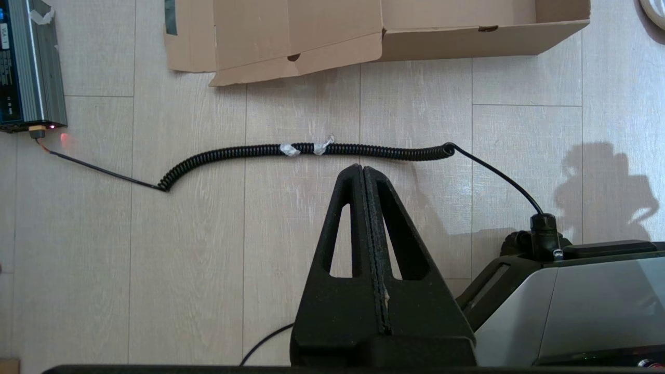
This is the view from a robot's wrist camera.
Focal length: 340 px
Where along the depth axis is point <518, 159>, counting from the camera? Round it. Approx. 63 centimetres.
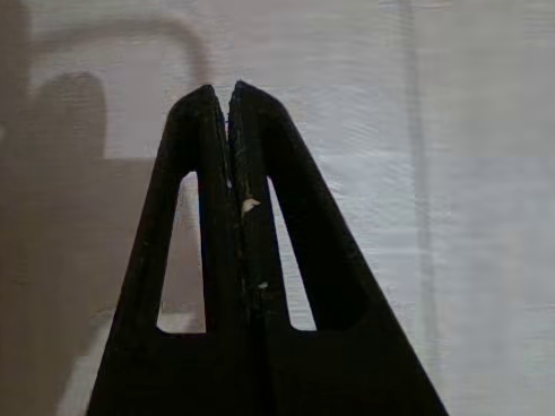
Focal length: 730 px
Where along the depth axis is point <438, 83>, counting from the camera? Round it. Approx. 30 centimetres.
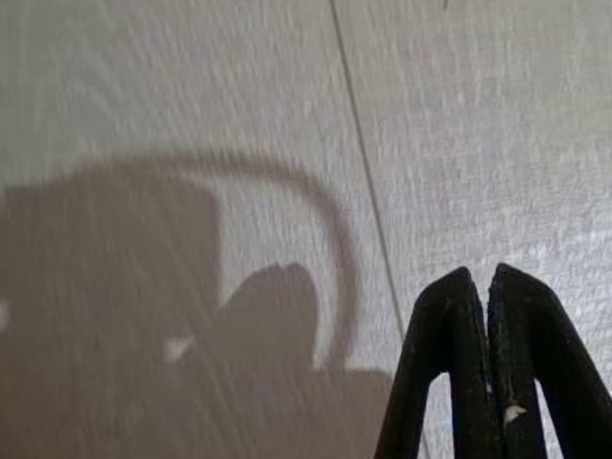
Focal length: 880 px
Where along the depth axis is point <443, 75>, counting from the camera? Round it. Approx. 30 centimetres.
